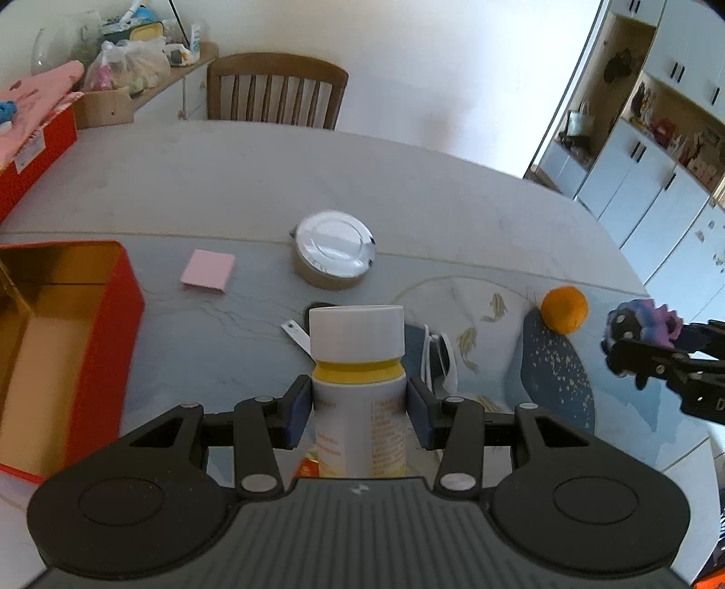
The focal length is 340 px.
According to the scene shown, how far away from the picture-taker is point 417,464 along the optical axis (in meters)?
0.219

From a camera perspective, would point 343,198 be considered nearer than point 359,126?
Yes

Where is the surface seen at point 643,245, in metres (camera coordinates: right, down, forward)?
(1.872, -0.371, 1.612)

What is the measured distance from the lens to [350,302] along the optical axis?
302 mm

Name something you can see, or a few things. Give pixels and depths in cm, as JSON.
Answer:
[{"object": "supplement bottle", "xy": [358, 363], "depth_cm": 12.2}, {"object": "desk", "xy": [408, 190], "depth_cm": 45.1}]

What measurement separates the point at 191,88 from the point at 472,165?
0.776 meters

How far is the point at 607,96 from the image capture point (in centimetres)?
194.6

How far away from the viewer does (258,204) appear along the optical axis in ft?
1.198

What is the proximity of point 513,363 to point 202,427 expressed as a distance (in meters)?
0.286

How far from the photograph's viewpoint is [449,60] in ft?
3.045

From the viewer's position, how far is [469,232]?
41.8 centimetres

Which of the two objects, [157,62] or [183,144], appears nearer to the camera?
[183,144]

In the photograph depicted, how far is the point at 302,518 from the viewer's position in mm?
49

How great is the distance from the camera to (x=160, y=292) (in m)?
0.264

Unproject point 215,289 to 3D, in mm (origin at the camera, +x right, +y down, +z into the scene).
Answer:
(-125, -11, 279)

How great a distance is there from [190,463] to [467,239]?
0.402 metres

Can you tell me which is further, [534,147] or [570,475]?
[534,147]

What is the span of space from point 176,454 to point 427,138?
1.328 metres
